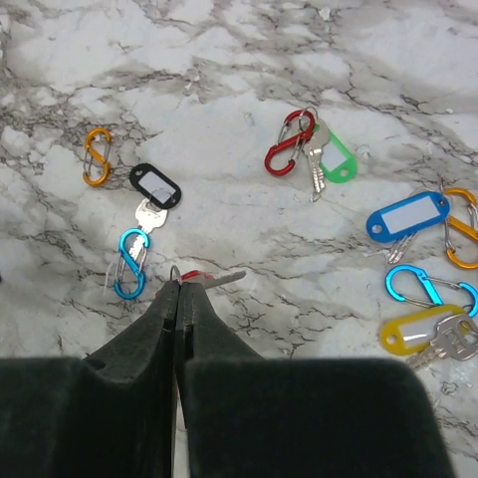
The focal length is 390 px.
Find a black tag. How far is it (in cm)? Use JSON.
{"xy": [148, 179], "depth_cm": 30.0}
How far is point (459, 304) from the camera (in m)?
0.226
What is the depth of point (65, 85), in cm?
35.2
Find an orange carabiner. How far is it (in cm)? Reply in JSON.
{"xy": [473, 233], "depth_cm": 22.9}
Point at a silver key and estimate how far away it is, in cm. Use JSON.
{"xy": [451, 344], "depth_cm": 21.9}
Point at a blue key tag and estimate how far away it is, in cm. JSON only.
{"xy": [424, 209], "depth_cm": 23.8}
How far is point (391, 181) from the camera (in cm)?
25.5
